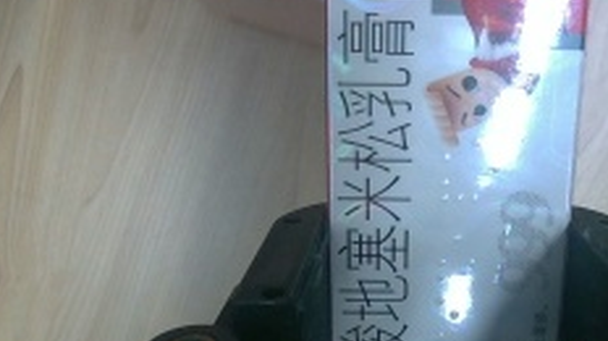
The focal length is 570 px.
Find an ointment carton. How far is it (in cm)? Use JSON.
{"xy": [454, 245], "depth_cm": 9.2}
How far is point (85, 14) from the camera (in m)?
0.280
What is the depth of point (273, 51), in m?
0.278
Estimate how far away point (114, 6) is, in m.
0.279
